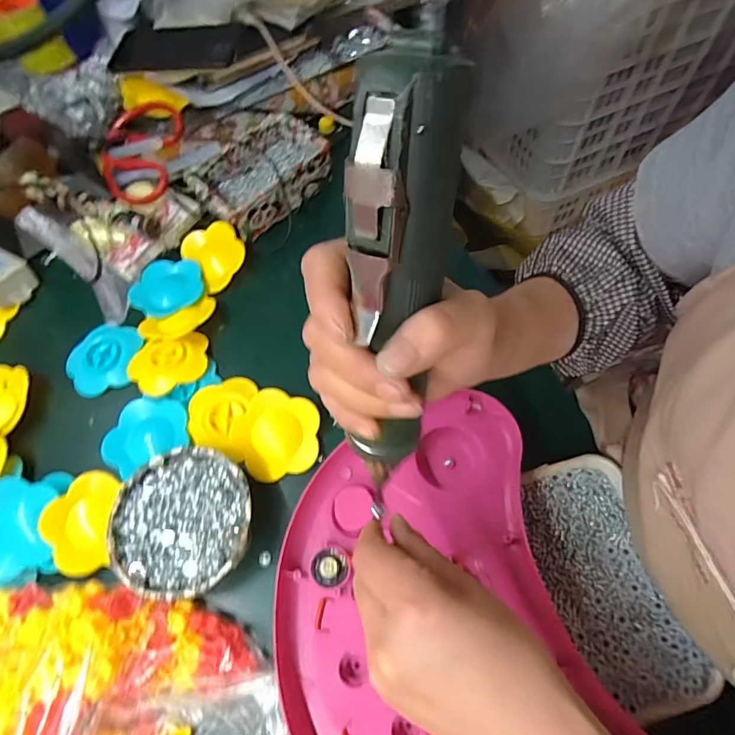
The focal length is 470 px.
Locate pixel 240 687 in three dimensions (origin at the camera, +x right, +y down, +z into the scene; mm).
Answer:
(-92, 232, 340)

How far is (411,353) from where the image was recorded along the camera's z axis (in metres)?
0.19

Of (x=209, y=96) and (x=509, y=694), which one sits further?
(x=209, y=96)

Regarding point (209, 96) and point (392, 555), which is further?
point (209, 96)

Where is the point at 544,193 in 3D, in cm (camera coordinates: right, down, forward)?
(37.9, -37.3, 100.5)

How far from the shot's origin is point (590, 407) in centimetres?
43.3

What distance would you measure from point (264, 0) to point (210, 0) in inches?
2.51

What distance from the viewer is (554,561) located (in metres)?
0.37

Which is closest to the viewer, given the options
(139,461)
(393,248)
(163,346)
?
(393,248)

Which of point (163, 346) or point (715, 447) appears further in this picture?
point (163, 346)

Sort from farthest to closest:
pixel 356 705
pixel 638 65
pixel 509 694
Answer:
pixel 638 65 → pixel 356 705 → pixel 509 694

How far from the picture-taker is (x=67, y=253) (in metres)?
0.52

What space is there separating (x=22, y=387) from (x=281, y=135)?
0.41 metres

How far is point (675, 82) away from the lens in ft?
2.86

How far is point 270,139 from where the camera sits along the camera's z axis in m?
0.59

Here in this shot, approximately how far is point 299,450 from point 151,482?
0.13m

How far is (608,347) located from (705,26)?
31.20 inches

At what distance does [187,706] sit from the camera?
13.71 inches

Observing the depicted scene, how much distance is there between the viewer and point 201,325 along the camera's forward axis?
0.49 metres

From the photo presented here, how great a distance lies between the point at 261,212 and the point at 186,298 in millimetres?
129

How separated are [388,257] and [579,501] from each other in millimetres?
308

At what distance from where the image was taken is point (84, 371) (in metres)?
0.48

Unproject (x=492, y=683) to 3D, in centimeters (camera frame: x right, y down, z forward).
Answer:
(5.5, 13.9, 20.7)
